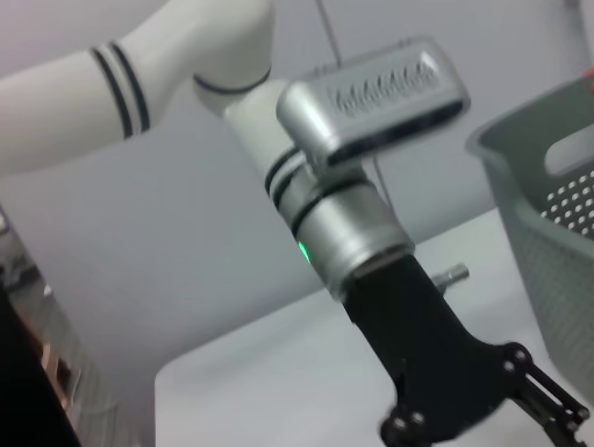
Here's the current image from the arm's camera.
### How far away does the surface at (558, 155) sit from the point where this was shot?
33.4 inches

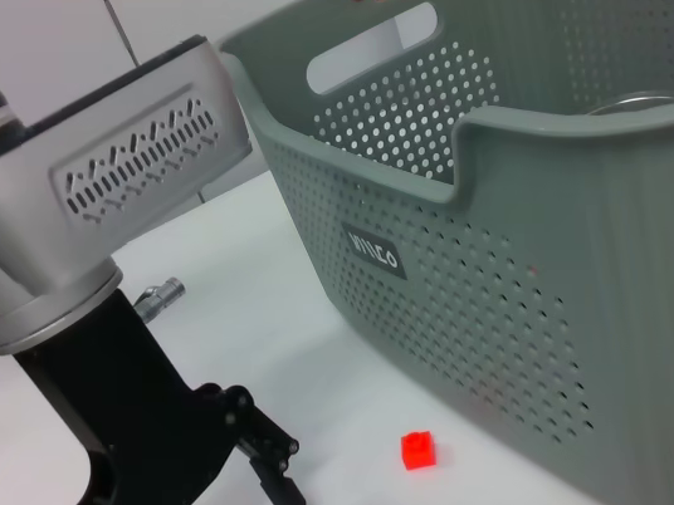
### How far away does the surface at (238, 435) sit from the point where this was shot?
13.1 inches

